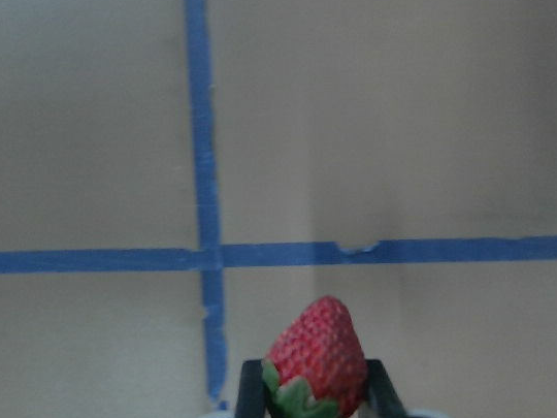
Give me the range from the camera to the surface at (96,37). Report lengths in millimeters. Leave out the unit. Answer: 202
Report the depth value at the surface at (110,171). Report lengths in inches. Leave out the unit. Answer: 8.0
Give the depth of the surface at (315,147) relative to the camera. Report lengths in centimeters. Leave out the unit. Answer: 19.8
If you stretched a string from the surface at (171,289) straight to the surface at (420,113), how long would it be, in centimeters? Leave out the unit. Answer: 12.7
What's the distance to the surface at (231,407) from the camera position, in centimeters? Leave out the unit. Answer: 20.5
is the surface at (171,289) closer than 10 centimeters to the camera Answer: no
